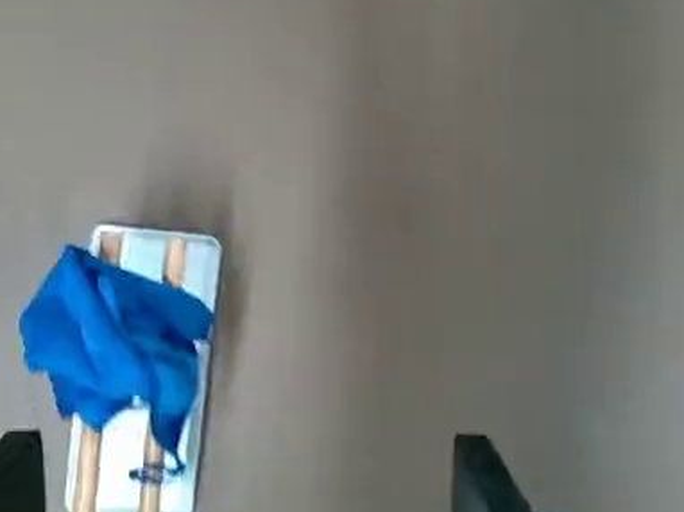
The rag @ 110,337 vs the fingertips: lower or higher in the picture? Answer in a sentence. The rag @ 110,337 is higher in the picture.
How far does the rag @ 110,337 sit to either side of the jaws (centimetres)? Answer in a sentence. The lateral shift required before the jaws line up with the rag @ 110,337 is 10.1 cm left.
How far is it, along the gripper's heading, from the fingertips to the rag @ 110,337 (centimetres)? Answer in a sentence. To be level with the rag @ 110,337, the gripper must still advance 24.5 cm.
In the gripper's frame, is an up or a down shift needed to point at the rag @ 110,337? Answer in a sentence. In the gripper's frame, the vertical direction toward the rag @ 110,337 is down.
